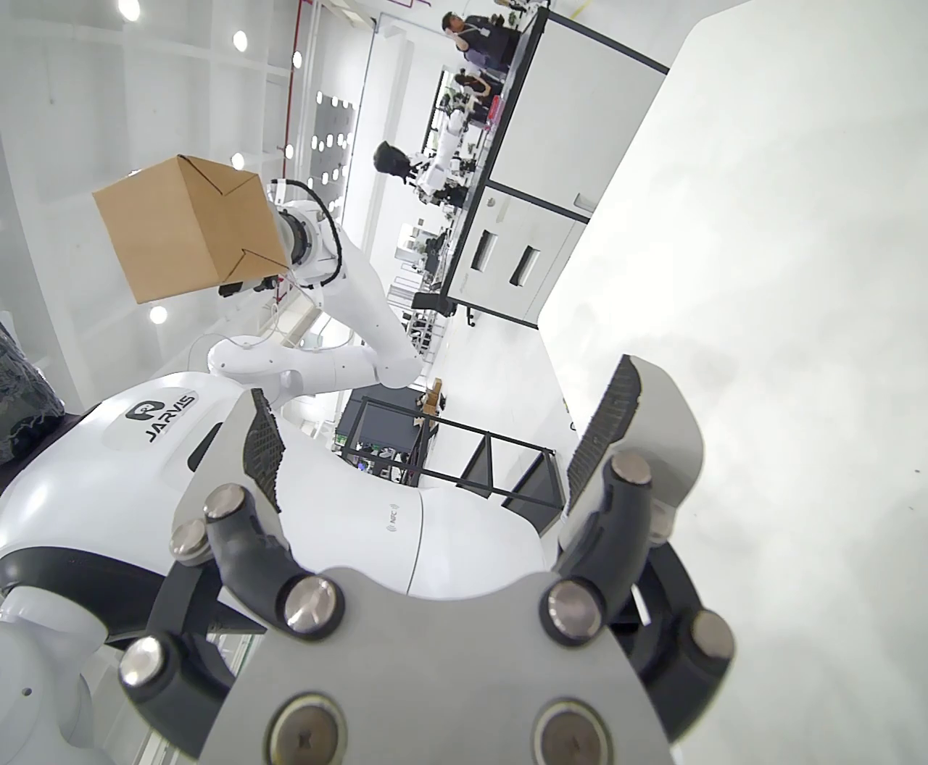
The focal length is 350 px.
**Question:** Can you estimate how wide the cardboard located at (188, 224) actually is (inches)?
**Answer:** Around 4.4 inches

